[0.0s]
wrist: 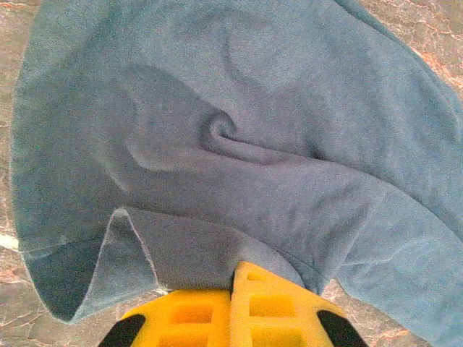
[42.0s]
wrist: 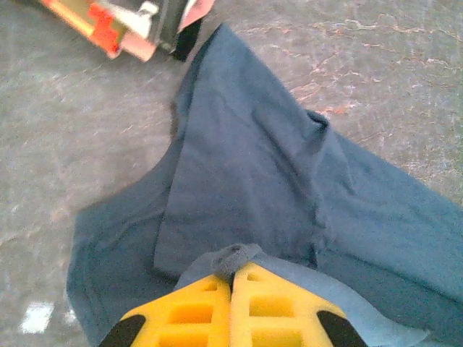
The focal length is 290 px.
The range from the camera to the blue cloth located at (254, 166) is 29.5 centimetres.
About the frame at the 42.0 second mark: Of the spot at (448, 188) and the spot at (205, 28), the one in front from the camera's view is the spot at (205, 28).
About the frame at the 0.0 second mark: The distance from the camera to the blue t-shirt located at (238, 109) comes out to 17.3 centimetres.
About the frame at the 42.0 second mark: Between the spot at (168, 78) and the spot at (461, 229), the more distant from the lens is the spot at (461, 229).
